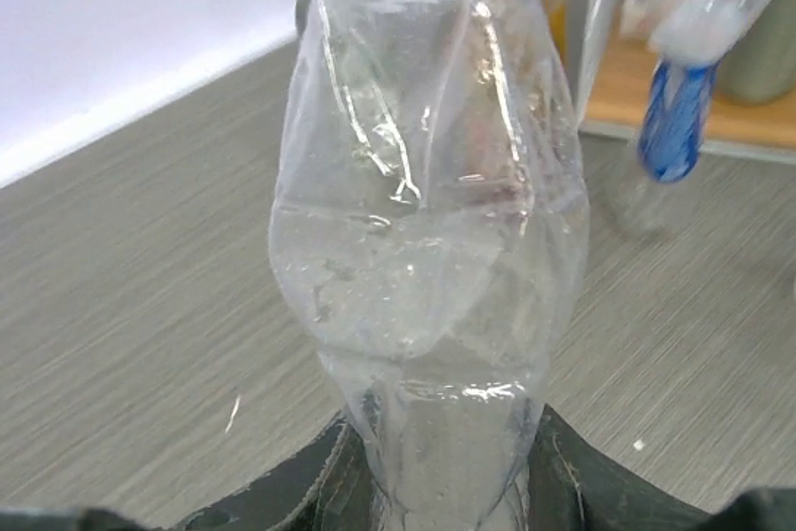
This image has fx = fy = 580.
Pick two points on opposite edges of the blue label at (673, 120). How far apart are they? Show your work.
Physical size ~ 3.3 cm
Opposite edges: (647, 115), (703, 127)
Apparent size = sqrt((703 - 647)**2 + (127 - 115)**2) = 57 px
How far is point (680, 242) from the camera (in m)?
0.393
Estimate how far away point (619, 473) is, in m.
0.095
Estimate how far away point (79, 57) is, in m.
0.496
